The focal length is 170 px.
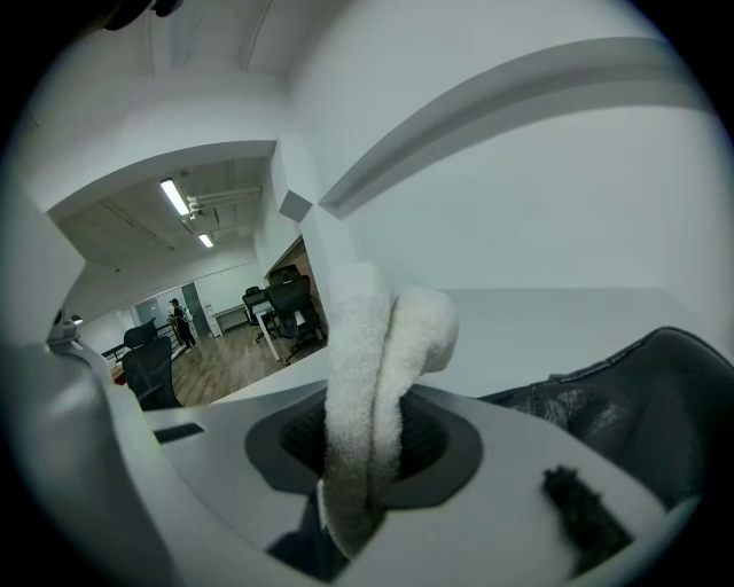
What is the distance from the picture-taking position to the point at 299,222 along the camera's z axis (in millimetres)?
1446

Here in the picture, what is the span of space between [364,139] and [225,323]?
653.5 cm

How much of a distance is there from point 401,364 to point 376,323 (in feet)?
0.078

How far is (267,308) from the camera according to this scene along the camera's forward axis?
221.3 centimetres

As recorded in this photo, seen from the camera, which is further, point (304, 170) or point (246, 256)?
point (246, 256)

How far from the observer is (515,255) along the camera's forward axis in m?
0.522

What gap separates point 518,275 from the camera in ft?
1.755

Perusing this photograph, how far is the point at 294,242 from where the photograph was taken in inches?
77.28

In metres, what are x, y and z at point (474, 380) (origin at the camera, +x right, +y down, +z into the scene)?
(0.178, 0.146, 0.250)

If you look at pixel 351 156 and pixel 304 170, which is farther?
pixel 304 170

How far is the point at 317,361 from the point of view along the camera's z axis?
462 millimetres

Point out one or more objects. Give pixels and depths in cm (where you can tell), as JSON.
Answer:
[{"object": "backpack", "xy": [625, 402]}, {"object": "cloth", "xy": [367, 391], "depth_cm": 7.0}]

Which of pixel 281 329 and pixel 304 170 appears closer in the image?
pixel 304 170

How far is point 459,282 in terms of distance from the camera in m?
0.745

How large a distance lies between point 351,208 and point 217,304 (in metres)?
6.049

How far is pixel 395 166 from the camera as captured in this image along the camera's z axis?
2.516 feet

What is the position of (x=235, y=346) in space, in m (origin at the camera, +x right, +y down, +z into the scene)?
(-3.005, 1.186, 3.238)

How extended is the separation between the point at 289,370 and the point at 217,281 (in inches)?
248.73
